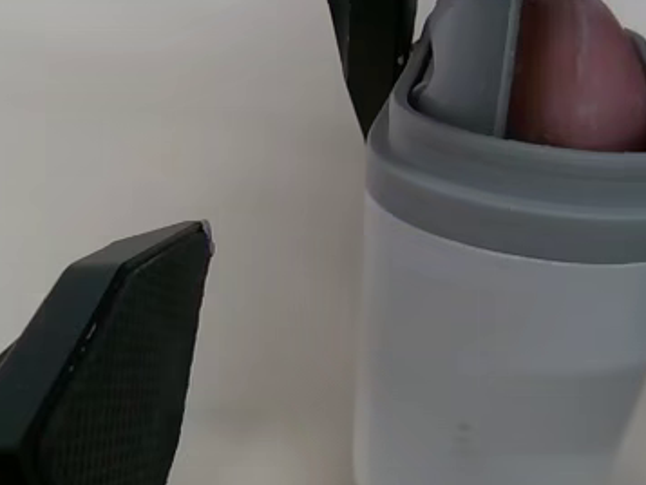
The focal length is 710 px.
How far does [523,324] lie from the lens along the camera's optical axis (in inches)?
3.18

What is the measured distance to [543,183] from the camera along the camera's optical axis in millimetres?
74

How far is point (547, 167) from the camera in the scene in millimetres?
74

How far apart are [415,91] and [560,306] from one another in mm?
31

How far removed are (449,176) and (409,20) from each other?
0.039m

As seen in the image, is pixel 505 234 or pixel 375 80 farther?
pixel 375 80

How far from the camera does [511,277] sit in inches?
3.06

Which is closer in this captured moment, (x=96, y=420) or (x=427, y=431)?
(x=96, y=420)

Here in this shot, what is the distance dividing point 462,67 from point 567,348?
0.035m

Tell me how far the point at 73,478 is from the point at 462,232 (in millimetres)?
44

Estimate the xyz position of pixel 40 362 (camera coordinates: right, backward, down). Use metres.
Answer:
(-0.025, -0.066, 0.011)

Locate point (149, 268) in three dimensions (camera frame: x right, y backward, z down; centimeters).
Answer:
(-1.9, -8.1, 0.3)

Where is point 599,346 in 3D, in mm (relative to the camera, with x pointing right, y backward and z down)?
(33, -83, 12)

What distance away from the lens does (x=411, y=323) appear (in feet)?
0.287

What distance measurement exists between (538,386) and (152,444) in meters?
0.045

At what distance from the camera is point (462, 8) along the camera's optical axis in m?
0.079

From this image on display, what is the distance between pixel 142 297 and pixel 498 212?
1.54 inches

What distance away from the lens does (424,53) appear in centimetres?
8.9

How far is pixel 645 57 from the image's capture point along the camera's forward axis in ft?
0.302

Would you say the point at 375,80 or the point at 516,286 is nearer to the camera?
the point at 516,286

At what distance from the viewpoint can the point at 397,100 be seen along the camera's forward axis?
0.084 m
